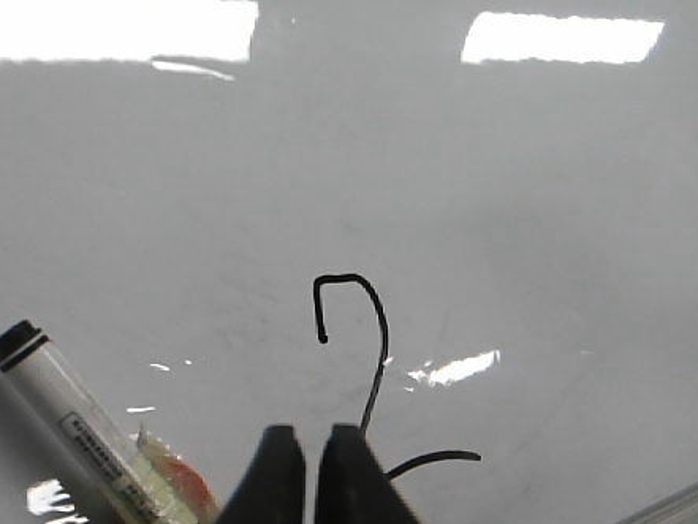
(1) For this photo, is the spot at (49,399) or the spot at (171,141) closer to the camera?
A) the spot at (171,141)
B) the spot at (49,399)
Solution: B
(2) Is the spot at (59,49) more distant from the camera than 6.1 inches?
A) Yes
B) No
Solution: A
(3) What's the range from the camera to the spot at (589,217)?
A) 16.4 inches
B) 34.7 inches
C) 73.4 inches
D) 7.7 inches
Solution: A
(4) Straight-line distance, the spot at (49,399) to the spot at (171,141)?
A) 4.2 inches
B) 6.9 inches
Solution: A
